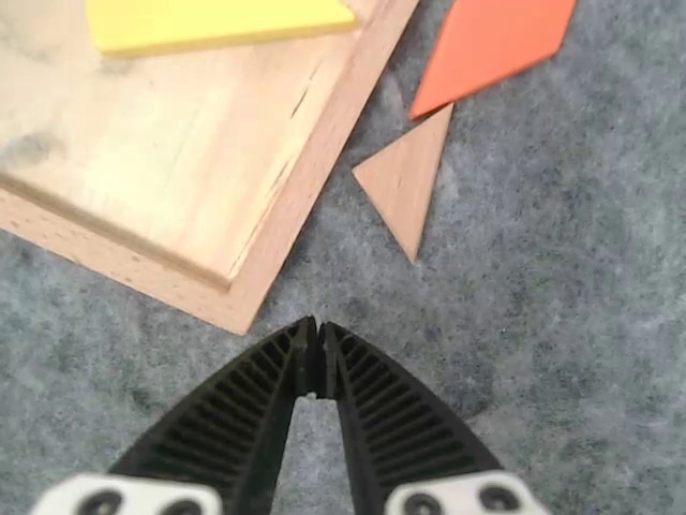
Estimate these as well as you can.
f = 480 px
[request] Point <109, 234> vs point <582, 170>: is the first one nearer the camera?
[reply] Yes
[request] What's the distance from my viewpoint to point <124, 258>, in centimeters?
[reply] 13.7
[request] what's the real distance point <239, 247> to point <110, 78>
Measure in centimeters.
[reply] 5.7
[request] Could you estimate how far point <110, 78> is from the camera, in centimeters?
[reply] 13.2
